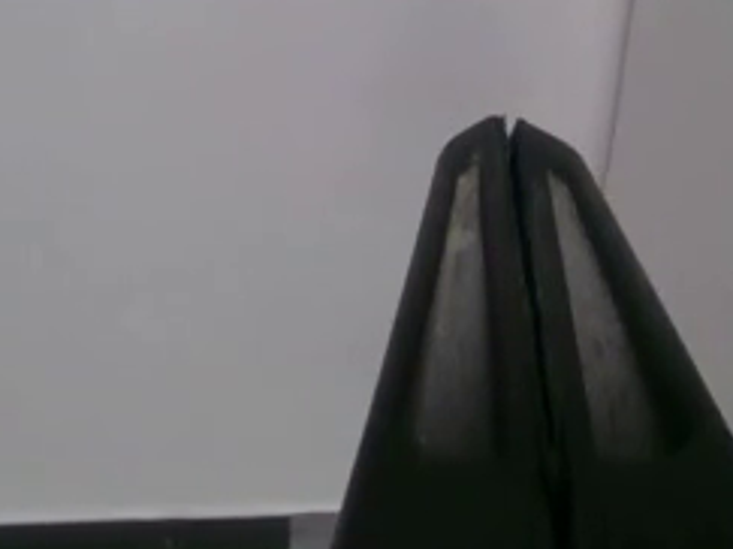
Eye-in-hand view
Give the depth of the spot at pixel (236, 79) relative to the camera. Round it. 22 inches.
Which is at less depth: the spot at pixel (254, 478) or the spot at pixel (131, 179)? The spot at pixel (131, 179).
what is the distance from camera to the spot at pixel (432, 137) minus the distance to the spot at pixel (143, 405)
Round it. -7 inches.
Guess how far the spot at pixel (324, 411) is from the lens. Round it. 31 inches.
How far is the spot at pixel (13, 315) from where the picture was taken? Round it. 28 inches.
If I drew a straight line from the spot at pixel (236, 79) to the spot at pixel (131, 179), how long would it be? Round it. 4 inches.
